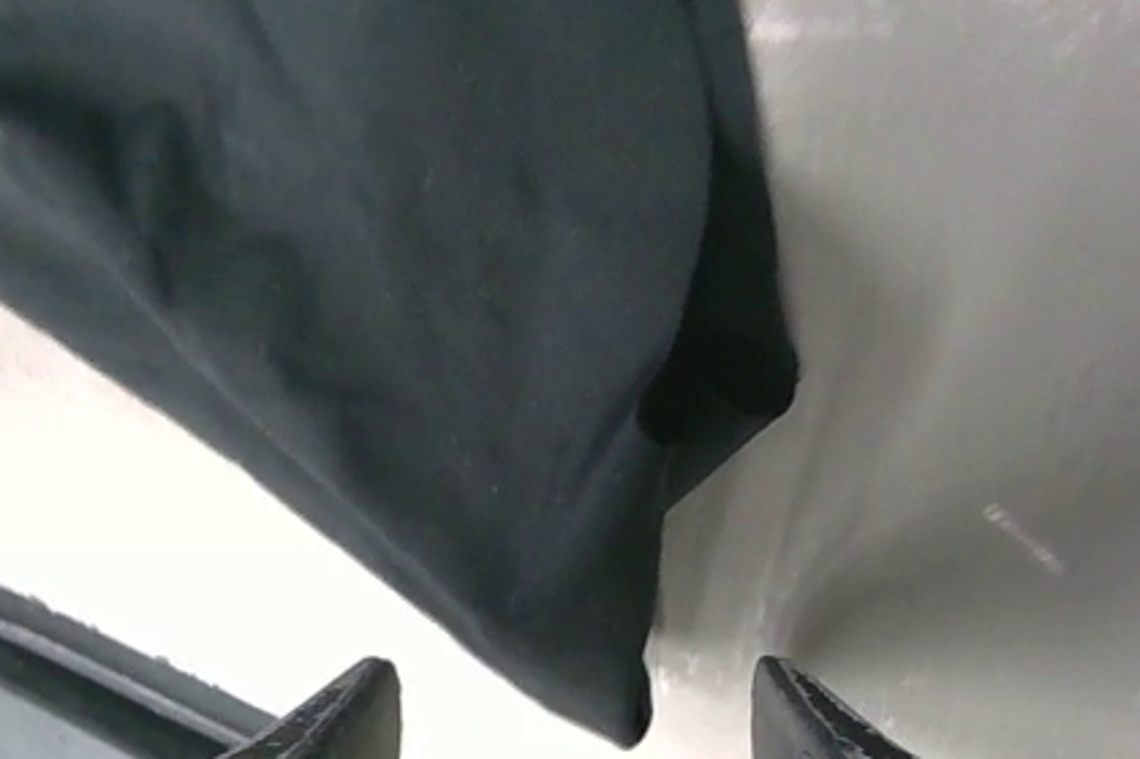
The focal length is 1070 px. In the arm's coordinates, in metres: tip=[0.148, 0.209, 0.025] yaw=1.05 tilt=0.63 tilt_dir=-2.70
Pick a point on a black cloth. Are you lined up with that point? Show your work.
Black cloth: pixel (368, 164)
Spot straight below the gripper: (611, 641)
Offset right in the image ≈ -0.038 m
Offset up in the image ≈ 0.064 m
Image right, in the arm's axes = (cos(yaw), sin(yaw)) = (cos(1.05), sin(1.05)) = (0.498, 0.867)
Image up, in the arm's axes = (-sin(yaw), cos(yaw)) = (-0.867, 0.498)
Move = offset right × image right + offset up × image up = -0.038 × (0.498, 0.867) + 0.064 × (-0.867, 0.498) = (-0.074, -0.001) m
Goal = tip + move = (0.148, 0.209) + (-0.074, -0.001) = (0.074, 0.208) m
Length of the move = √((-0.074)² + (-0.001)²) = 0.074 m
Lined up (within 0.02 m)? 0.074 ≥ 0.02, so no
